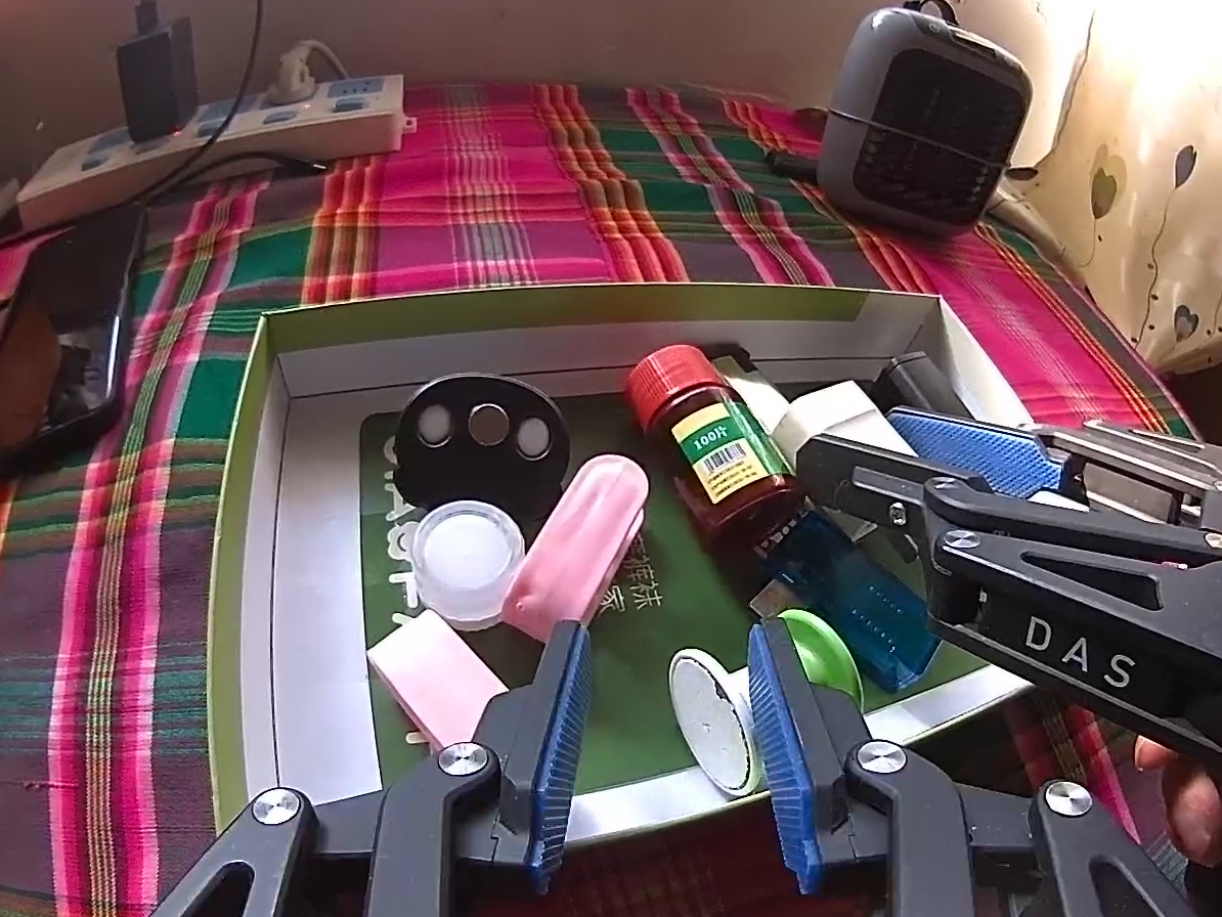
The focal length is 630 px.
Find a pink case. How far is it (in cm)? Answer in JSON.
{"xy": [579, 543], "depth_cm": 14.0}
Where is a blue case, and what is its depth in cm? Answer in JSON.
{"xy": [856, 587], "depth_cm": 16.0}
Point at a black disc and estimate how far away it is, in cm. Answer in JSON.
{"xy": [482, 440], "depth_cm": 15.3}
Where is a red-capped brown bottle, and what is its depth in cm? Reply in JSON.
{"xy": [717, 446], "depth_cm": 16.1}
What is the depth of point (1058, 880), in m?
0.050
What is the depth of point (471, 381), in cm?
16.1
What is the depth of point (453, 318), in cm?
17.4
